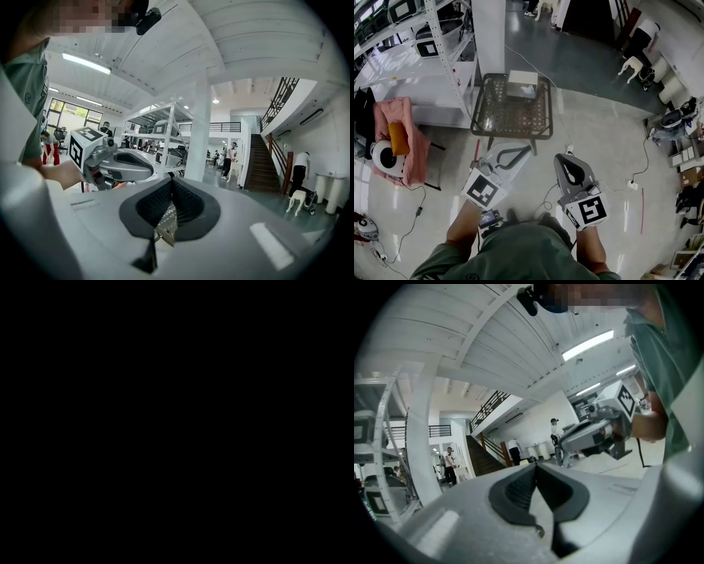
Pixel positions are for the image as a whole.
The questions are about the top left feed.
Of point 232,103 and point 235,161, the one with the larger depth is point 232,103.
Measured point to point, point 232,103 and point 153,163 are 25.9 feet apart.
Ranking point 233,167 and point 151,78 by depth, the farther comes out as point 233,167.
